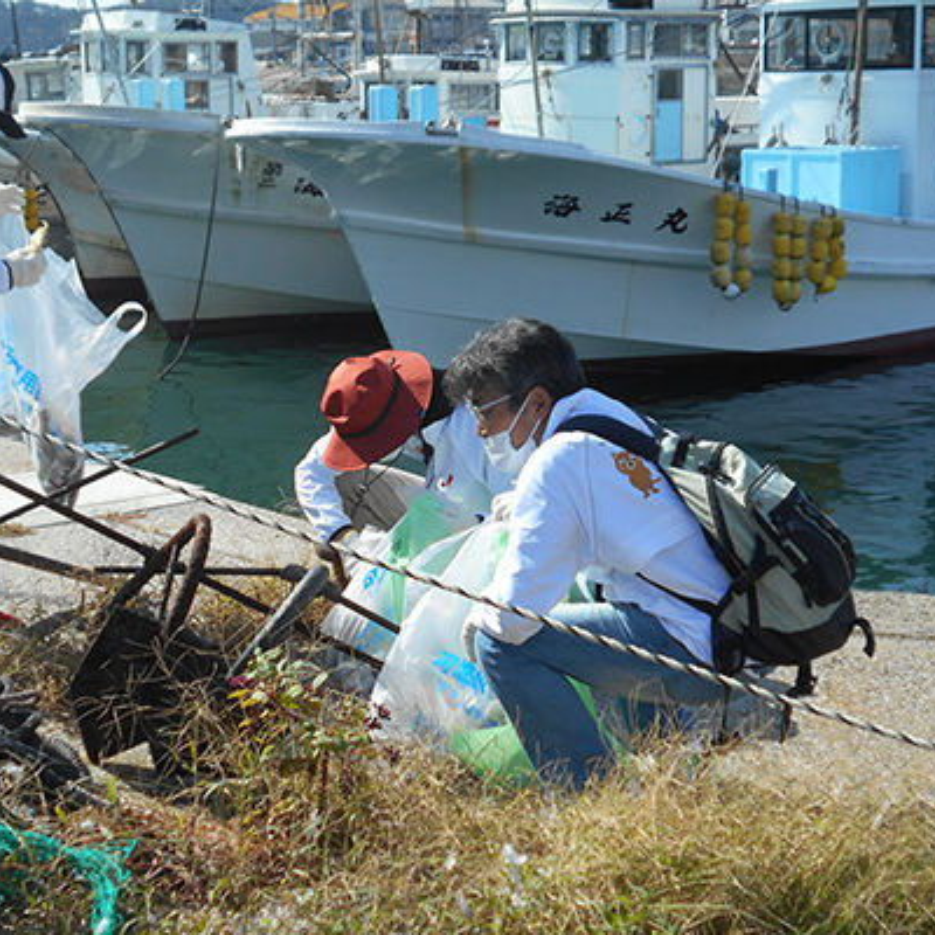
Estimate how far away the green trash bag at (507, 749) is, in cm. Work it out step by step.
Endpoints: (457, 758), (593, 697)
Physical size ≈ 33.2 cm
Apparent size = √((593 − 457)² + (758 − 697)²) = 149 px
Focal length ≈ 1460 px
Depth = focal length × physical size / apparent size = 1460 × 33.2 / 149 = 325.3 cm
